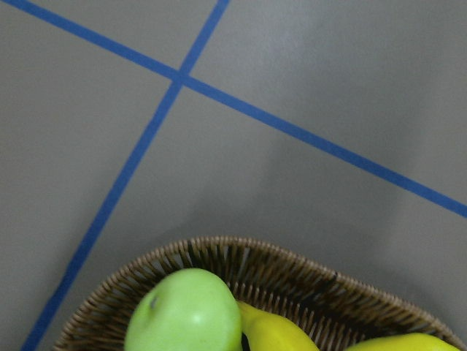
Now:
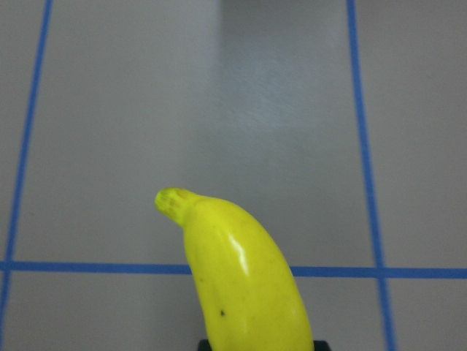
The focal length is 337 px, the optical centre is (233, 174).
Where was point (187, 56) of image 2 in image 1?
out of view
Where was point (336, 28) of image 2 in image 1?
out of view
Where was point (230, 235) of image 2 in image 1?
moved
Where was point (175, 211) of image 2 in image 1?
moved
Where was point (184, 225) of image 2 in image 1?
moved
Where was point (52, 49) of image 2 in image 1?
out of view
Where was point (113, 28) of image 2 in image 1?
out of view
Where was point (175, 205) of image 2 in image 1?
moved
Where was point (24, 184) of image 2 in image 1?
out of view
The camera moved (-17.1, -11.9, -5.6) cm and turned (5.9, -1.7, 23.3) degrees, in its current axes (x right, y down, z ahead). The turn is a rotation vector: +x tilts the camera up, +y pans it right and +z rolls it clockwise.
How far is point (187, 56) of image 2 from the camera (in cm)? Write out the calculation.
Same point in image 1: out of view, so can't triangulate
Depth by eye ≈ 42.1 cm
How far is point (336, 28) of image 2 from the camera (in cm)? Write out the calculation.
Same point in image 1: out of view, so can't triangulate
Depth by eye ≈ 42.3 cm
